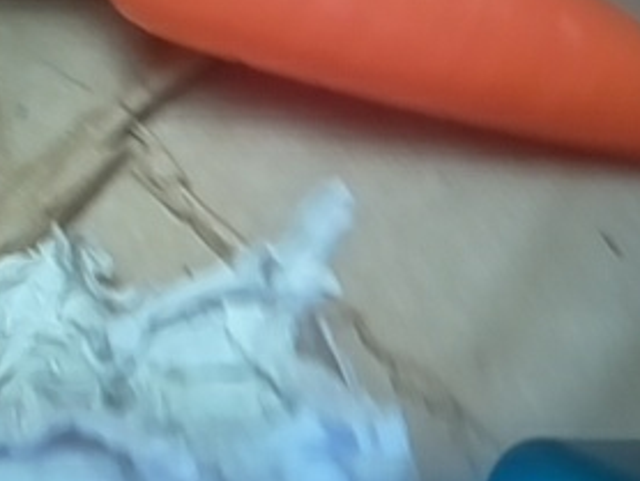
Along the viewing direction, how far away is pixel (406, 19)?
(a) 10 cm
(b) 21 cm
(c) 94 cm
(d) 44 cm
a
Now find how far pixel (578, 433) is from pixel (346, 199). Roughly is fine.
5 cm
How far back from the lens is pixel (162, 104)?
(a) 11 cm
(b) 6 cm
a
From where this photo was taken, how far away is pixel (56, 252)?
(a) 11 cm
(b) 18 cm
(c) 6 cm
a
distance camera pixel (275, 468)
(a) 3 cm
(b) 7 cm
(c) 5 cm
b
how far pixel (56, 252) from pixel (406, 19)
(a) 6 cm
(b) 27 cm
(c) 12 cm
a
